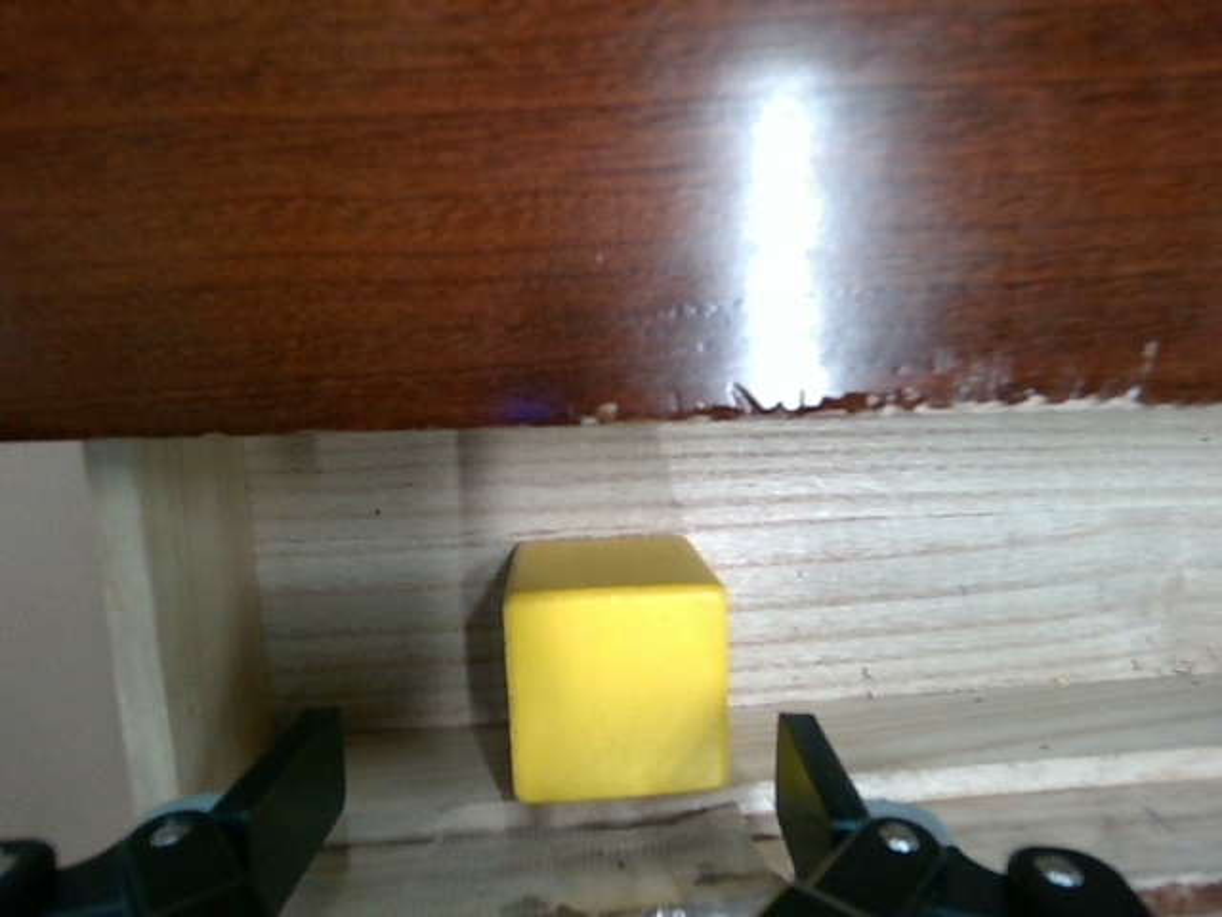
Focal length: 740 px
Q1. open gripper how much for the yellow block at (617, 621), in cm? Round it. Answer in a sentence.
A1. The yellow block at (617, 621) is roughly 5 cm across.

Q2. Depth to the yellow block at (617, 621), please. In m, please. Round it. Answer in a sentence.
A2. The distance from the camera to the yellow block at (617, 621) is 0.16 m.

